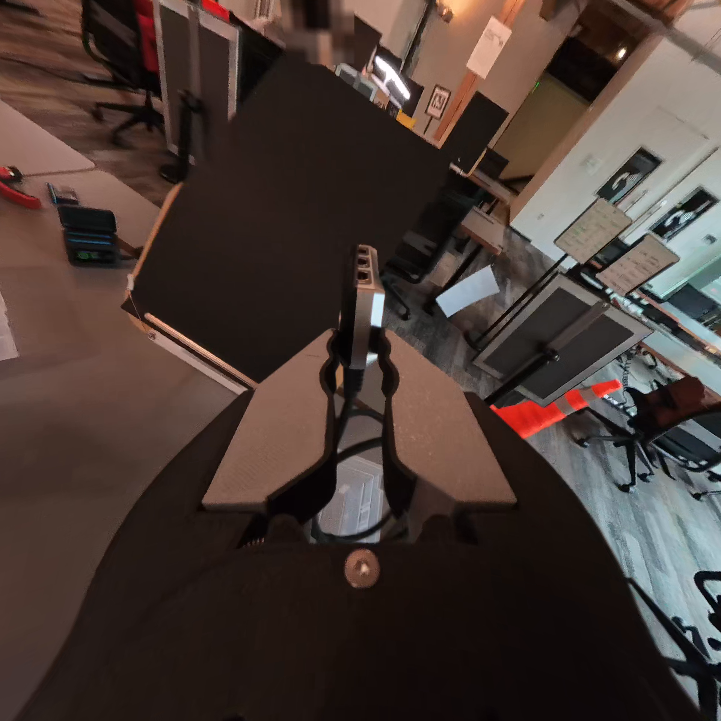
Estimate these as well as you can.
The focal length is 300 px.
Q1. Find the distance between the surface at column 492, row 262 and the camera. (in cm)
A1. About 421.1 cm from the camera.

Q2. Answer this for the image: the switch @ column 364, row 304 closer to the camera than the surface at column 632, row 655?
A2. nope

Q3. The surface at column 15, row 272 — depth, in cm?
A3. The depth is 50.2 cm.

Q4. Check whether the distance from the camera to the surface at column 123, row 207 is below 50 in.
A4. yep

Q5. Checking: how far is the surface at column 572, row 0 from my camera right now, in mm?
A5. The surface at column 572, row 0 sits about 4785 mm away.

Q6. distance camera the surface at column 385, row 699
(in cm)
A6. Close to 3.8 cm.

